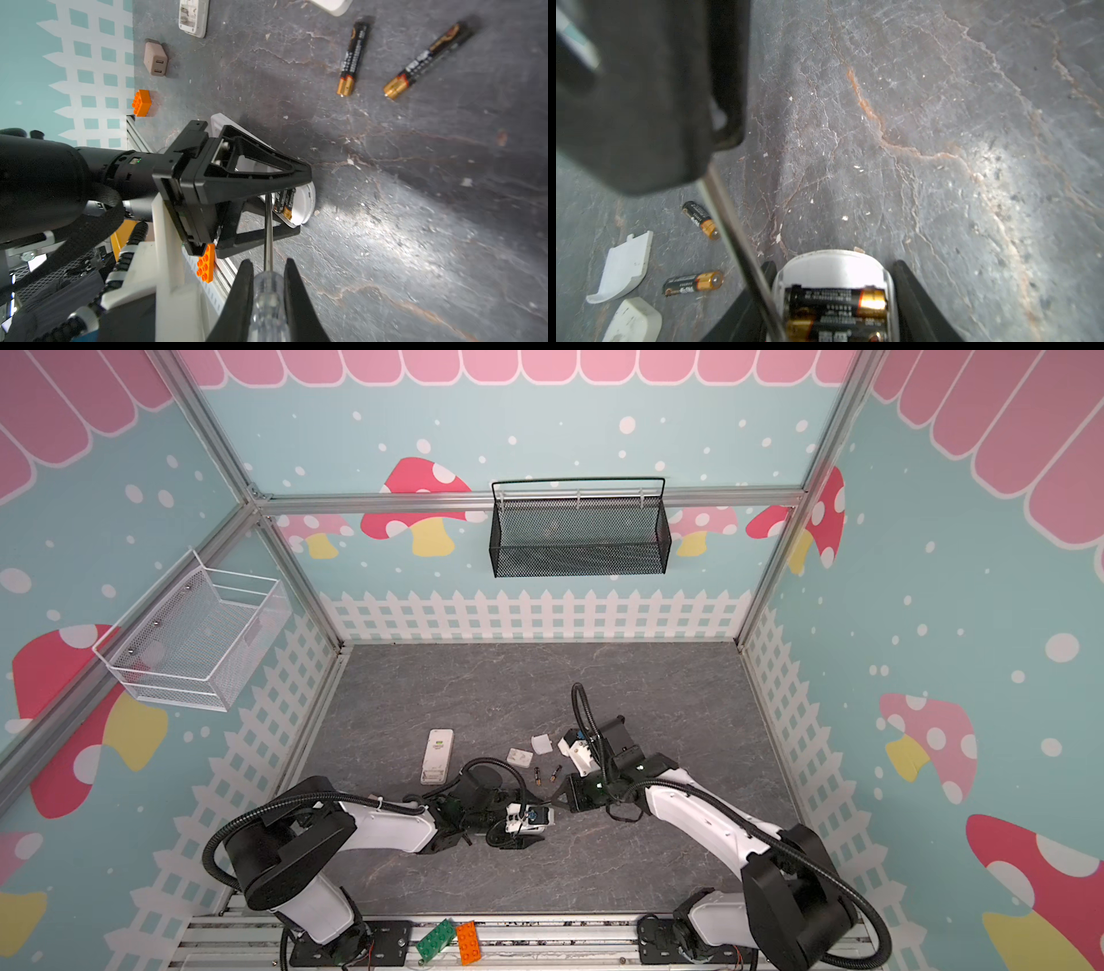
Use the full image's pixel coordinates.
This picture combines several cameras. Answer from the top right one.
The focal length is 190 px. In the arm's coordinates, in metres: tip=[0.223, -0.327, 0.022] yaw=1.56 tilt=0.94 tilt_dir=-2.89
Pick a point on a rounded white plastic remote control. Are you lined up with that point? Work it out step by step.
Rounded white plastic remote control: pixel (831, 265)
Where the gripper would land, going straight down: (832, 275)
Error right in the image ≈ 0.002 m
Error up in the image ≈ 0.005 m
Image right, in the arm's axes = (cos(yaw), sin(yaw)) = (cos(1.56), sin(1.56)) = (0.011, 1.000)
Image up, in the arm's axes = (-sin(yaw), cos(yaw)) = (-1.000, 0.011)
Move = error right · image right + error up · image up = 0.002 · (0.011, 1.000) + 0.005 · (-1.000, 0.011) = (-0.005, 0.002) m
Goal = tip + move = (0.223, -0.327) + (-0.005, 0.002) = (0.218, -0.325) m
Distance to move = √((-0.005)² + 0.002²) = 0.005 m
Lined up (within 0.02 m)? 0.005 < 0.02, so yes
